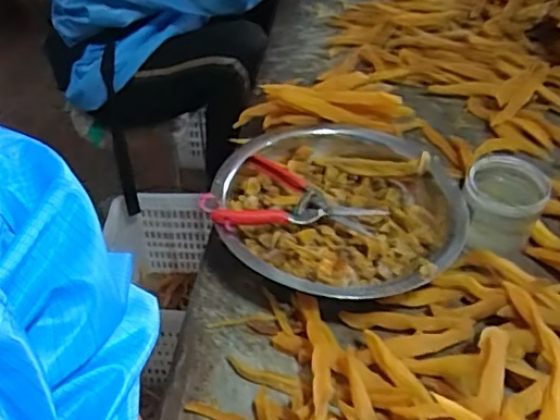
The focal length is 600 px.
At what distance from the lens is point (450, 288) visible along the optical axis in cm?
69.2

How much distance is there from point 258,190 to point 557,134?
1.435ft

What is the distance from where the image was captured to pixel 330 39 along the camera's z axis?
109.2cm

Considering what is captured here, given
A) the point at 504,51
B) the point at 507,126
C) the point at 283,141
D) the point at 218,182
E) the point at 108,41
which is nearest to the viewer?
the point at 218,182

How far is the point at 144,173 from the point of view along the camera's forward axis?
2029 millimetres

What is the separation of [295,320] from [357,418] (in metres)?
0.14

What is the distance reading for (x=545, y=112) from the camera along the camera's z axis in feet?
3.12

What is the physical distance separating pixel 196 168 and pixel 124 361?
1668 mm

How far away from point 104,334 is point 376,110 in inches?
23.33

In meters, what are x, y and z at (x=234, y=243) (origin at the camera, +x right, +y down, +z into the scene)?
(-0.050, 0.036, 0.652)

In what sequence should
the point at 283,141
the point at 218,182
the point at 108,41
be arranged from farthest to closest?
the point at 108,41
the point at 283,141
the point at 218,182

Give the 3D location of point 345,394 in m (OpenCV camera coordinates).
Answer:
(0.062, 0.182, 0.609)

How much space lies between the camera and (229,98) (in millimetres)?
1133

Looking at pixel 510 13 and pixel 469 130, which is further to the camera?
pixel 510 13

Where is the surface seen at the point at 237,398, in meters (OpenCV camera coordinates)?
(-0.043, 0.189, 0.601)

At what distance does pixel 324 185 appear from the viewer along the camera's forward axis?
79.2cm

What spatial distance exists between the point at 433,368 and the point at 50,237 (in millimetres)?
438

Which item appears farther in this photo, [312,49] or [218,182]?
[312,49]

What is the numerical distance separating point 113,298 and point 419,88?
779 mm

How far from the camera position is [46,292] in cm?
30.0

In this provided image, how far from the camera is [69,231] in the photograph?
315mm

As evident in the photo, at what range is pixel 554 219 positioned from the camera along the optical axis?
2.635 ft

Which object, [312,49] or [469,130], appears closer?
[469,130]
